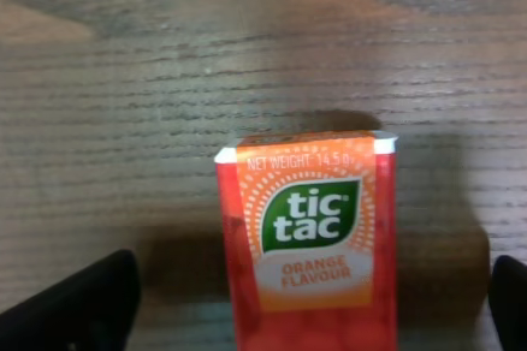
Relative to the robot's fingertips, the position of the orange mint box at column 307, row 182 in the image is higher.
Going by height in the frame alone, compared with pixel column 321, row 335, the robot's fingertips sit higher.
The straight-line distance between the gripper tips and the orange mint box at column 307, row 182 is 0.031m.
